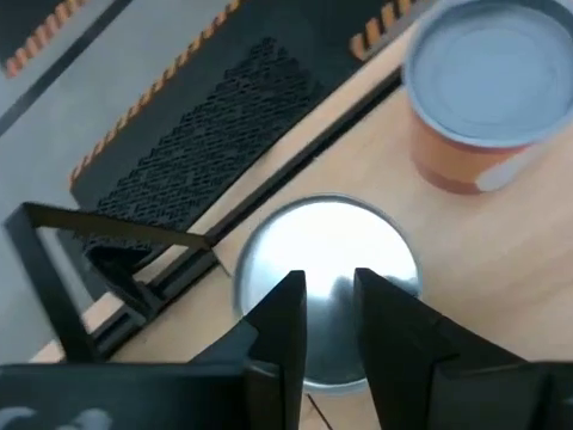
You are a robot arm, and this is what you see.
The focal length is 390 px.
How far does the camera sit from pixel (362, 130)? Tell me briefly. Approximately 24.0 cm.
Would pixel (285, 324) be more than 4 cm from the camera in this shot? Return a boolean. true
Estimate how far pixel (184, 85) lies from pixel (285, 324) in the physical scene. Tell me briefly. Straight line: 120.5 cm.
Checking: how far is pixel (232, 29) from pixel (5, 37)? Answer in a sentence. It comes to 108.6 cm.
